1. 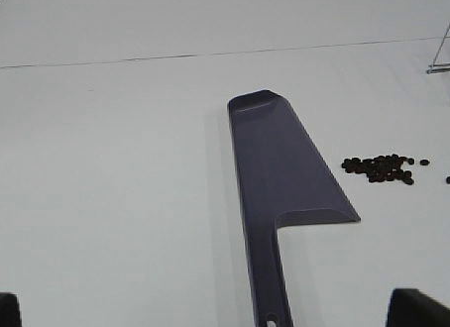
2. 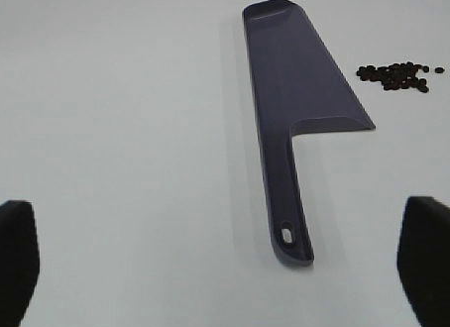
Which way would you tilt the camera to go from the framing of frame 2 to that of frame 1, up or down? Up.
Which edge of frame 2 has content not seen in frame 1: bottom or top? Bottom.
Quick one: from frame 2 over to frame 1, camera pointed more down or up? Up.
